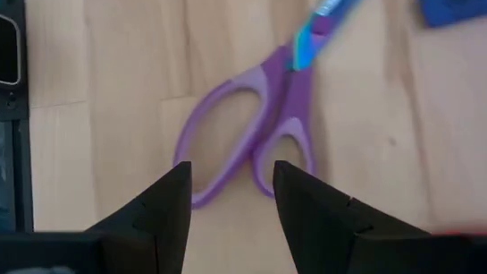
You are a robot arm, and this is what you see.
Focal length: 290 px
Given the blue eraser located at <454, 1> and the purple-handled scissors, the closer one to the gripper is the purple-handled scissors.
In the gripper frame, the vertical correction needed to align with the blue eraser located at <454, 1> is 6.2 cm up.
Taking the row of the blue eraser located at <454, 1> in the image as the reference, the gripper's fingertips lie below it.
